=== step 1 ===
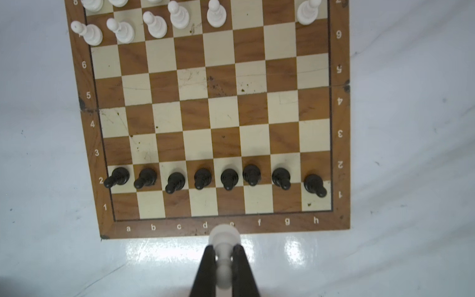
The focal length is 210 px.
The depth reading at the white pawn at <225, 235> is 99 mm.
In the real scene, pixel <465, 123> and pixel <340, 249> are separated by 153 mm, point to point.
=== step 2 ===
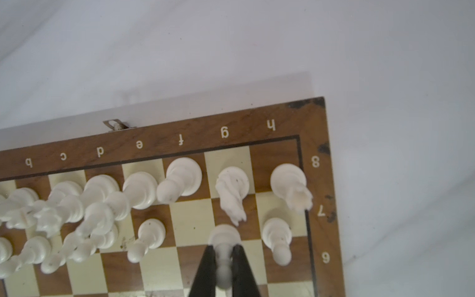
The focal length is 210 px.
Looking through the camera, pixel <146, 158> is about 119 mm away.
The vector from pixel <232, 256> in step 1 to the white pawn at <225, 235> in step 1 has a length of 13 mm.
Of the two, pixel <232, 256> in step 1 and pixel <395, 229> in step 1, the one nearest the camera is pixel <232, 256> in step 1.
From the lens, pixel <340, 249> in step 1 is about 221 mm away.
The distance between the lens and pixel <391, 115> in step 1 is 199 mm.
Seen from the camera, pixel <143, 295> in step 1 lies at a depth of 233 mm.
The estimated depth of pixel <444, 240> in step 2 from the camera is 134 mm.
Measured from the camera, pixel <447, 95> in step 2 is 122 mm away.
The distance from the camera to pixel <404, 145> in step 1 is 203 mm.
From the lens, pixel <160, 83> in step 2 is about 128 mm away.
